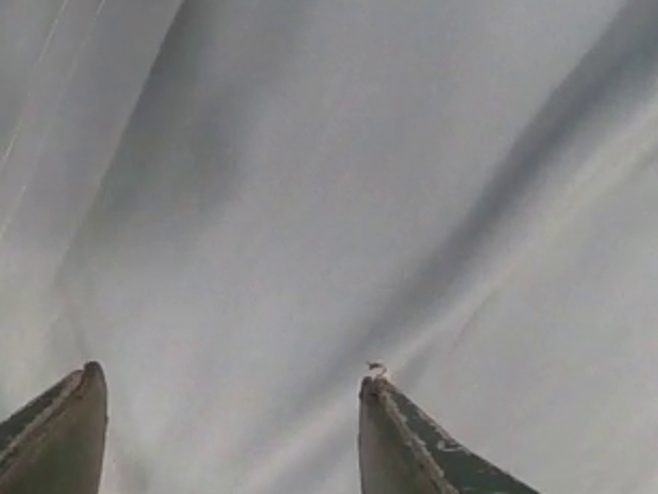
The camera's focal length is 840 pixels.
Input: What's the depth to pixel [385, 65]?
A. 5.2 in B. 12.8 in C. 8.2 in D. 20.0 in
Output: C.
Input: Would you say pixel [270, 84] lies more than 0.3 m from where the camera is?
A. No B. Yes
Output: A.
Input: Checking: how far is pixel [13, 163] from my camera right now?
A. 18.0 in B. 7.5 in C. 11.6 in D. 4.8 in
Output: B.
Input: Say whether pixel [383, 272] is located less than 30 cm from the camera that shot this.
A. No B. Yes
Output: B.
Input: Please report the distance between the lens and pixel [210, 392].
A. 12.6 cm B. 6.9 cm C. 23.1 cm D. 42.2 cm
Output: C.
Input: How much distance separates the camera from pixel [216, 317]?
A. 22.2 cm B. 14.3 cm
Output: A.
